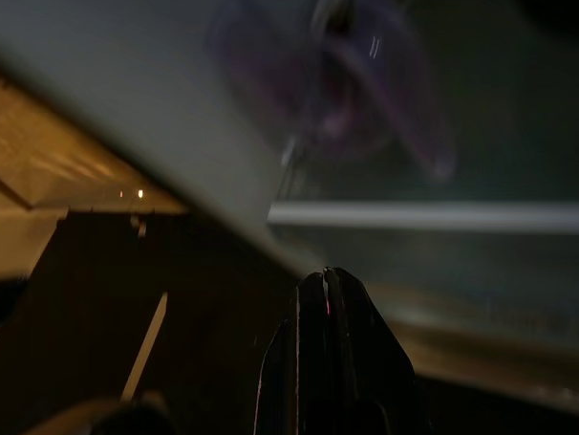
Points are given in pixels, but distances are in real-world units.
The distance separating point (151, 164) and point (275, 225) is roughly 4 in.
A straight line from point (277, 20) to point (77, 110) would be 6 in long.
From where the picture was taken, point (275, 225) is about 12 in away.
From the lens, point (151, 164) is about 9 in away.
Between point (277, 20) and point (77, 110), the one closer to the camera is point (77, 110).
